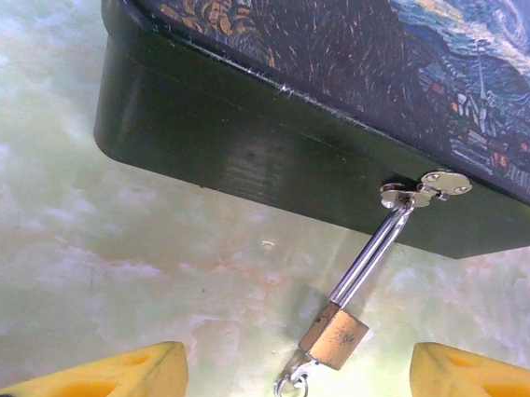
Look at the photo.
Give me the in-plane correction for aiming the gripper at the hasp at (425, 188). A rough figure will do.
Correction is 5 cm to the right and 2 cm up.
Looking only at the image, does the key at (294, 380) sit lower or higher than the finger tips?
The key at (294, 380) is lower in the image.
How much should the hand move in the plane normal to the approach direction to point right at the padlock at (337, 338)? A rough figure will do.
Aligning the claw with the padlock at (337, 338) in the gripper's frame takes 2 cm to the right and 5 cm down.
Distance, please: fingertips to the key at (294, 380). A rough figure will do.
About 9 cm straight-line.
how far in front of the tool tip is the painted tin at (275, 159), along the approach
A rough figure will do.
Roughly 7 cm ahead of the tips.
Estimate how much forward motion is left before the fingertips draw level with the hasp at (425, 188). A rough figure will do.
Around 6 cm to go.
